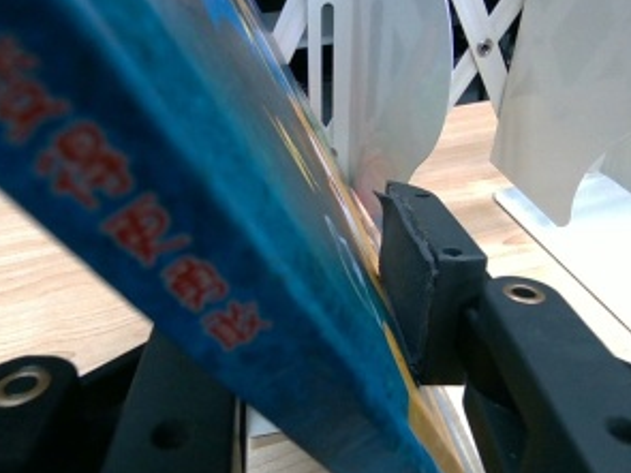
When pixel (525,347) and pixel (371,35) are compared by camera distance, the farther is pixel (371,35).
In terms of distance to the camera, between pixel (116,339) and pixel (537,155) the larger belongs to pixel (537,155).
A string stretched from pixel (458,345) to pixel (617,97) would measure 18 centimeters.
